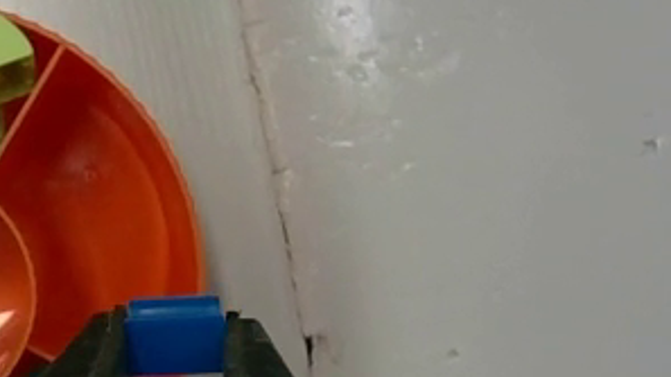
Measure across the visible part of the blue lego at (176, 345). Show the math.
Physical size ≈ 1.3 cm
Edges: (176, 296), (176, 375)
Size in pixels = 375 - 296 = 79 px
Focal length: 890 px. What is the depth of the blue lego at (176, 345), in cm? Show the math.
Distance from the camera = focal length · physical size / size in pixels = 890 · 1.3 / 79 = 14.6 cm
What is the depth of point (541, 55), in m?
0.34
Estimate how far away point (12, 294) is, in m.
0.29
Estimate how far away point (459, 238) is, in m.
0.34
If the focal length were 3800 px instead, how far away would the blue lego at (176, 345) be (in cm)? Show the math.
Distance from the camera = focal length · physical size / size in pixels = 3800 · 1.3 / 79 = 62.5 cm
